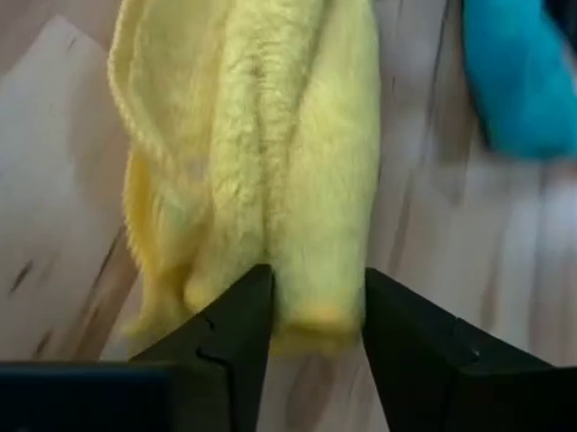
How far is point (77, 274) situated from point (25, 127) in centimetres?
3.5

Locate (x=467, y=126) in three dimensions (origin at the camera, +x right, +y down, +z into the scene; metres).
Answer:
(0.094, -0.047, 0.206)

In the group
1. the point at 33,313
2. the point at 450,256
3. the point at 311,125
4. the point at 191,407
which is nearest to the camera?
the point at 191,407

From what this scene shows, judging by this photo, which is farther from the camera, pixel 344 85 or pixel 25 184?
pixel 344 85

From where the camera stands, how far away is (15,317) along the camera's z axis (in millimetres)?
81

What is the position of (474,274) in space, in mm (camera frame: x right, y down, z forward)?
(94, 29, 196)

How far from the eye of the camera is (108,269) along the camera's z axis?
3.68 inches

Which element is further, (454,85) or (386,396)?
(454,85)

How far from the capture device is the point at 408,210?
164 millimetres

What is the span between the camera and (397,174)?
0.161 meters

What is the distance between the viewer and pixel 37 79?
8.7cm

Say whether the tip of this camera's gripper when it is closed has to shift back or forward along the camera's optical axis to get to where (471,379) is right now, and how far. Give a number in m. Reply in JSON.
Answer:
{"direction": "back", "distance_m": 0.054}

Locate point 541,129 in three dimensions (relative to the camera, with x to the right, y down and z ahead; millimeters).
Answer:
(144, -50, 220)

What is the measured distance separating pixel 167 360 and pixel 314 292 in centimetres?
4.7

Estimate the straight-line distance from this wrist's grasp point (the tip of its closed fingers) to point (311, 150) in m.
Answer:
0.039

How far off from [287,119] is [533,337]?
22.2 centimetres

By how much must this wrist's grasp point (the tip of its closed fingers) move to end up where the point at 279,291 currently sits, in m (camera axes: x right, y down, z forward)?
(-0.012, -0.001, -0.010)

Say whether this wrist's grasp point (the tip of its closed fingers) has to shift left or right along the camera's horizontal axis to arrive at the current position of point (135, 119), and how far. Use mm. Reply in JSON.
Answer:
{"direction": "left", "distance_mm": 48}

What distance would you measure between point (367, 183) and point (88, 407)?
3.61 inches

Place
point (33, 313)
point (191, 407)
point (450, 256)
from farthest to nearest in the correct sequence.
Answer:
1. point (450, 256)
2. point (33, 313)
3. point (191, 407)

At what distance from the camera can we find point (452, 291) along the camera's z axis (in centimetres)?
18.1

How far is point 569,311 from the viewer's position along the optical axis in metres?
0.290

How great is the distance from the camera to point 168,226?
0.324 feet

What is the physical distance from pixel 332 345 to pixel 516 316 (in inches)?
6.90

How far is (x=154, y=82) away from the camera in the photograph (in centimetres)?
10.5

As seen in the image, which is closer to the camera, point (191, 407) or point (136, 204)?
point (191, 407)

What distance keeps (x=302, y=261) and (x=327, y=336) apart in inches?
0.79
